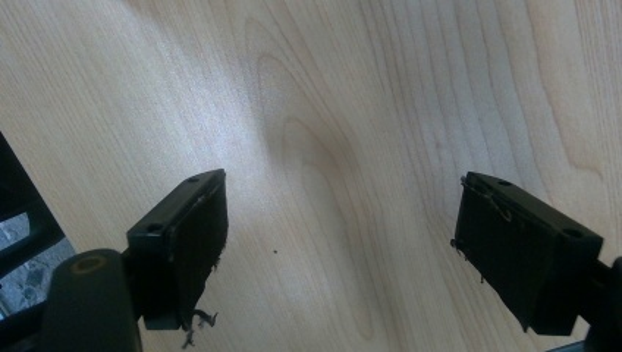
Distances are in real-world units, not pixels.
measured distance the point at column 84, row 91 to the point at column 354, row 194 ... 5.1 inches.
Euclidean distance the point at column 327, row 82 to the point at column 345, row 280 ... 3.9 inches.
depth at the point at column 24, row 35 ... 5.3 inches.
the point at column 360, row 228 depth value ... 6.2 inches.
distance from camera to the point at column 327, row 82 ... 5.5 inches.
